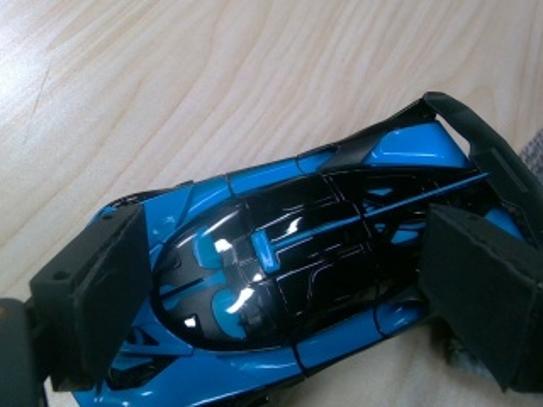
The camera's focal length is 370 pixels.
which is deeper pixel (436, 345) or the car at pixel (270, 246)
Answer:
Pixel (436, 345)
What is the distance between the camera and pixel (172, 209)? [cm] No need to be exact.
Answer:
Approx. 11 cm
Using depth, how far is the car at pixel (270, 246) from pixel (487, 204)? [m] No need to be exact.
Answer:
Approx. 0.07 m
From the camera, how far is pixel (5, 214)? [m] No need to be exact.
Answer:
Approx. 0.13 m
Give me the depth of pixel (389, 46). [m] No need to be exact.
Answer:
Approx. 0.19 m
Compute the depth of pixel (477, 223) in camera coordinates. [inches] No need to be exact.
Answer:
Approx. 3 in
